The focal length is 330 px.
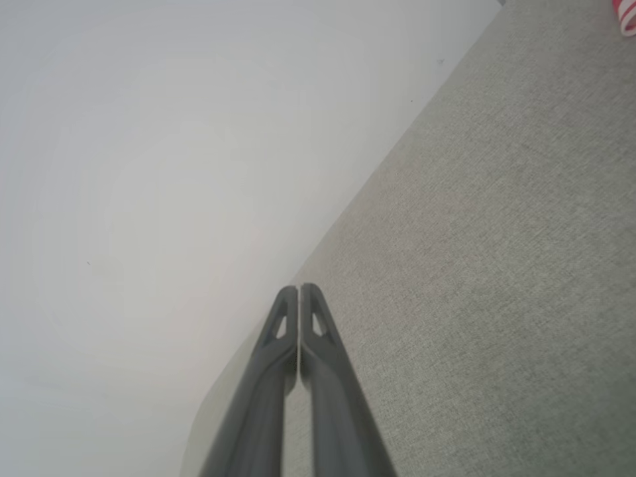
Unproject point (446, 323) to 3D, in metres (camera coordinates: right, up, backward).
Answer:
(0.081, -0.054, -0.213)

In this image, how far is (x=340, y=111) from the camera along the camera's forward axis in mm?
567

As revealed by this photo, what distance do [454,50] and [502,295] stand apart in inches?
19.17

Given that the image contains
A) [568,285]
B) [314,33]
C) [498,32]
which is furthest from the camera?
[314,33]

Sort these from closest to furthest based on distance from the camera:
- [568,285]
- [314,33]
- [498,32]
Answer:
[568,285] → [498,32] → [314,33]

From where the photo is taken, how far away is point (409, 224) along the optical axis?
0.957 feet

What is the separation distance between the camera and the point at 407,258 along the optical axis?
27.4 centimetres

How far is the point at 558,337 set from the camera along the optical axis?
159 millimetres

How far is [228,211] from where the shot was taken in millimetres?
641

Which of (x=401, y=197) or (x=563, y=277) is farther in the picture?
(x=401, y=197)

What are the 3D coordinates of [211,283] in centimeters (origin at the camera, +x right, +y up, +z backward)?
(-24.2, -10.3, -72.7)

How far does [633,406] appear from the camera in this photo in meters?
0.127

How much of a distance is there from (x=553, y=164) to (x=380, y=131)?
418 millimetres

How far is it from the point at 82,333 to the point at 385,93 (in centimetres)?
85.6

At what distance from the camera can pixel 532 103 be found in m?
0.236

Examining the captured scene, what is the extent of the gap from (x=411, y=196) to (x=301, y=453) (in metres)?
0.249

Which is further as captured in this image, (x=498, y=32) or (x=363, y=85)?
(x=363, y=85)

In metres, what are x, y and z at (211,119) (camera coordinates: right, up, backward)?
(-0.184, 0.205, -0.547)

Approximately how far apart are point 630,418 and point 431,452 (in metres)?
0.096

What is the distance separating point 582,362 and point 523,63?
0.231 meters

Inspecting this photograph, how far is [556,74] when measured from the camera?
22.9 cm

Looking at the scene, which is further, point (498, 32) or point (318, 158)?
point (318, 158)

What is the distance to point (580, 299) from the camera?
0.158m
